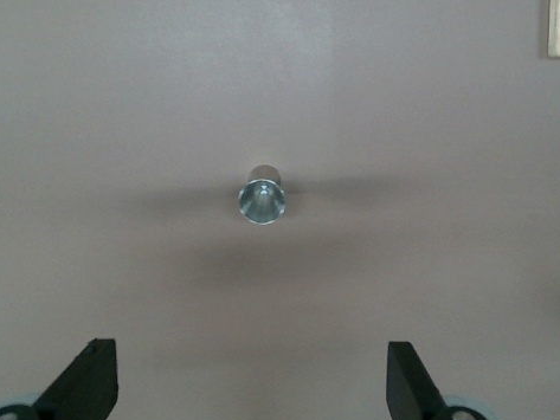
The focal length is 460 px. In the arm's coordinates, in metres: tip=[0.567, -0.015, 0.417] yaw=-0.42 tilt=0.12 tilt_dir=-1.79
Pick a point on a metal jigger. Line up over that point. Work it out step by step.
Metal jigger: at (262, 196)
Spot straight below the gripper: (267, 157)
Offset right in the image: about -0.005 m
Offset up in the image: about -0.025 m
Image right, in the arm's axes = (cos(yaw), sin(yaw)) = (cos(-0.42), sin(-0.42)) = (0.913, -0.408)
Image up, in the arm's axes = (-sin(yaw), cos(yaw)) = (0.408, 0.913)
Move = offset right * image right + offset up * image up = -0.005 * (0.913, -0.408) + (-0.025) * (0.408, 0.913) = (-0.015, -0.021) m
New position = tip + move = (0.567, -0.015) + (-0.015, -0.021) = (0.552, -0.036) m
Distance to move = sqrt((-0.015)^2 + (-0.021)^2) = 0.026 m
Lined up to begin with (within 0.02 m)? 0.026 >= 0.02, so no
